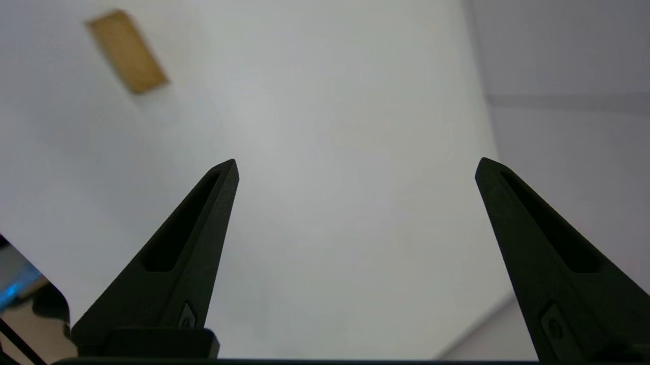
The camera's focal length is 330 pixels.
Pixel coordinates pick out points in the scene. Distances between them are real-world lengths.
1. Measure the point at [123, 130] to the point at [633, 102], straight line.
They're about 55.5 centimeters apart.
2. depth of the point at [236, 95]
It's about 41.3 centimeters away.
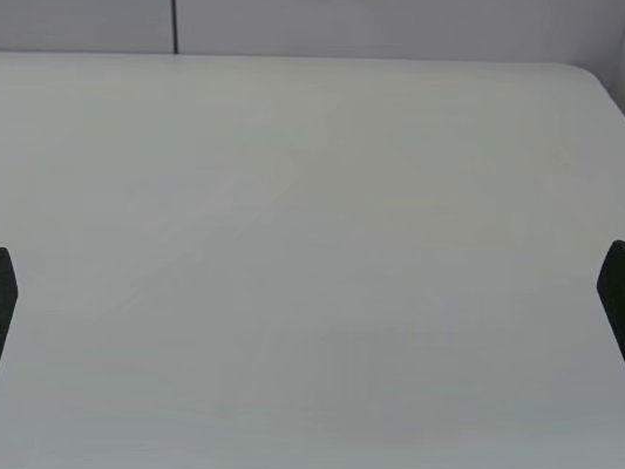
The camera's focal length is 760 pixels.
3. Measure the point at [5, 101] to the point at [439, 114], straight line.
They're about 35.1 centimeters apart.
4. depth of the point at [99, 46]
It's about 66.7 centimeters away.
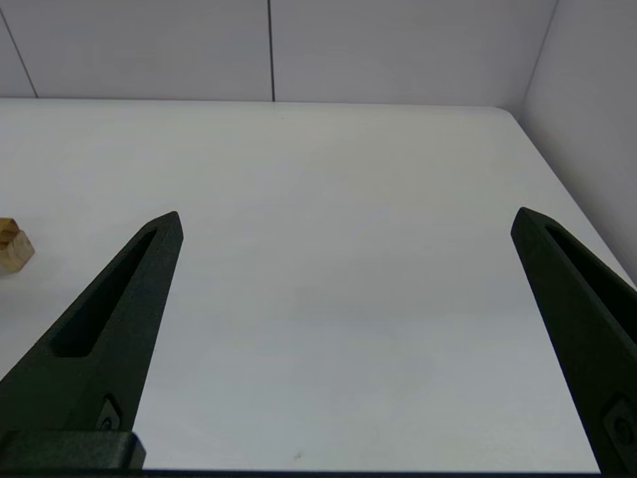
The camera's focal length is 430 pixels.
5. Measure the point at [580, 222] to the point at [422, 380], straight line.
They're about 27.5 centimeters apart.
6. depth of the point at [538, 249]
It's about 11.0 centimeters away.
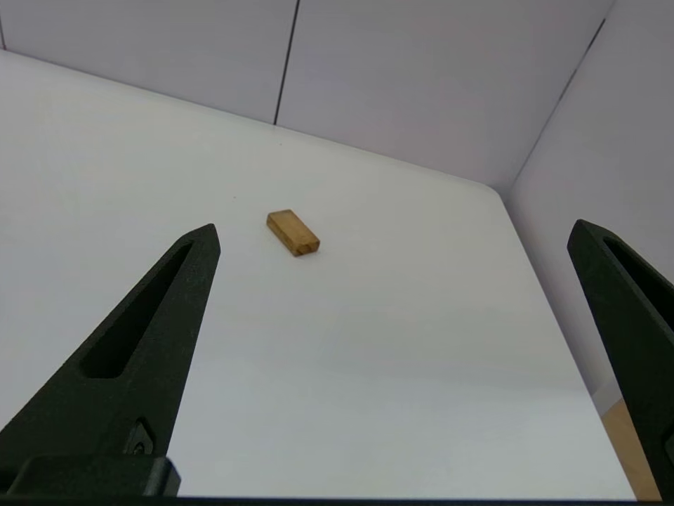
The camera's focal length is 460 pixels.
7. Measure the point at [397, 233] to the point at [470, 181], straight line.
They're about 23.3 centimeters apart.
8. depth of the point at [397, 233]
It's about 53.8 centimeters away.
